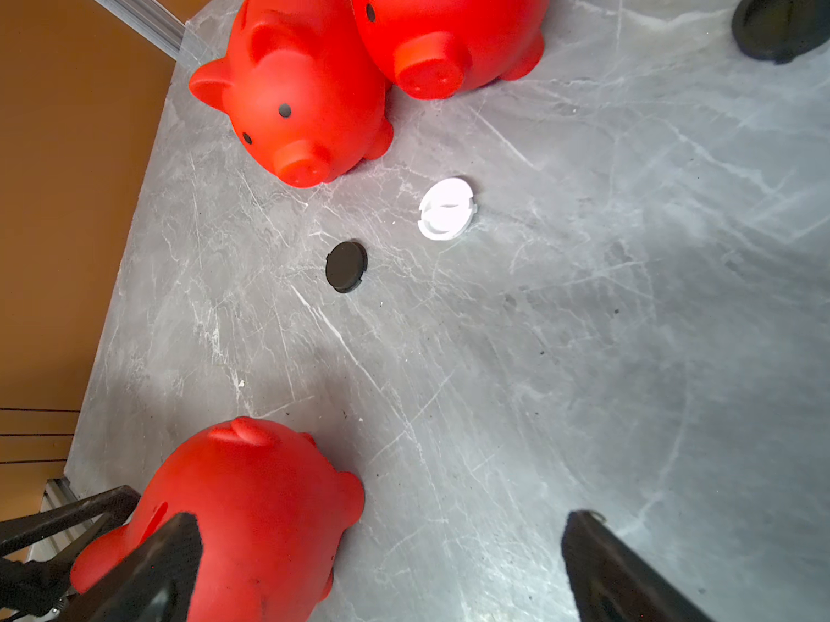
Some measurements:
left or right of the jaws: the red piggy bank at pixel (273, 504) Left!
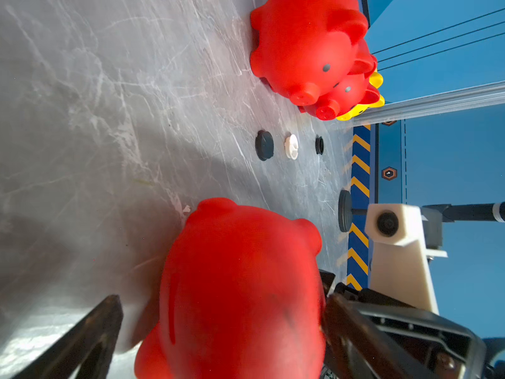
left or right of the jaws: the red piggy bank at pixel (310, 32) Right!
